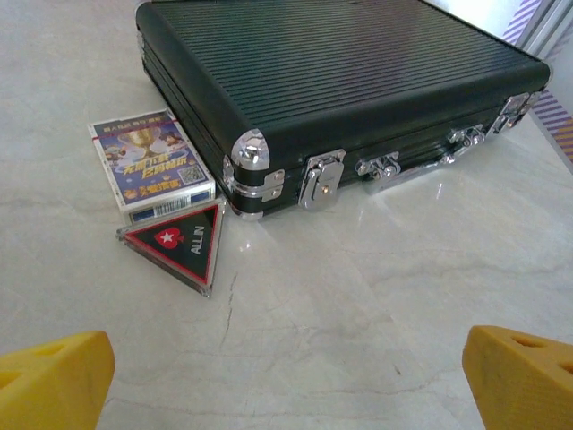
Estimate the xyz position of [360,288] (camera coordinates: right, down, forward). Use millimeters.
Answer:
(47, 44, 214)

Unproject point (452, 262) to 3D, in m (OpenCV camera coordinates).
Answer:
(0.115, 0.032, 0.237)

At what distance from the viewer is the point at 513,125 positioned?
32.7 cm

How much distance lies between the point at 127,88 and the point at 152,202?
0.158 metres

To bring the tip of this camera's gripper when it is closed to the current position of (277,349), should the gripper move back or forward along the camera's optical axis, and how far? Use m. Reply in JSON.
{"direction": "forward", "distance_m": 0.090}

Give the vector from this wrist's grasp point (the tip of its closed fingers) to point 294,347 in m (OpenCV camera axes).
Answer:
(0.005, 0.034, 0.092)

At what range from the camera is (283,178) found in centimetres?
19.9

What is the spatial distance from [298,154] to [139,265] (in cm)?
11.1

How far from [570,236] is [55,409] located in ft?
1.101

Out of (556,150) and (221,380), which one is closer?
(221,380)

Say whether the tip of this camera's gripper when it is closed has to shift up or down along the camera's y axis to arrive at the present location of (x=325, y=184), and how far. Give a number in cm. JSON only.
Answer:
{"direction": "up", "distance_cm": 5.5}

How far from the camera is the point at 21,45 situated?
0.333m

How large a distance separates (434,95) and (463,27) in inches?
6.01

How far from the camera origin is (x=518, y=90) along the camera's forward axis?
283 mm

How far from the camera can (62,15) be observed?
1.258 feet

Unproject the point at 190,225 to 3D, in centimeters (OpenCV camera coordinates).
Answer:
(-5.6, 0.6, 21.6)

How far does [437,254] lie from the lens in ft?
0.785

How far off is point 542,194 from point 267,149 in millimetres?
257

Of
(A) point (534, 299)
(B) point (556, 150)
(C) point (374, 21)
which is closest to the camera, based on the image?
(A) point (534, 299)

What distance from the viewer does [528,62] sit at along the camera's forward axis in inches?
11.70

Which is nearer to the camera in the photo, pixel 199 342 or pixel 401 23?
pixel 199 342

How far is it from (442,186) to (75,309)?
270 mm

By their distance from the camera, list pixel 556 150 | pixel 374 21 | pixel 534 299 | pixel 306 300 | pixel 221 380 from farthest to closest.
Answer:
pixel 556 150 → pixel 374 21 → pixel 534 299 → pixel 306 300 → pixel 221 380

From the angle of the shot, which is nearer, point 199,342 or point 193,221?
point 199,342

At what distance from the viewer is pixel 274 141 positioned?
185 millimetres

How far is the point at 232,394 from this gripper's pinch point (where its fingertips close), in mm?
92

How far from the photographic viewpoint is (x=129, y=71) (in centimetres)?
33.0
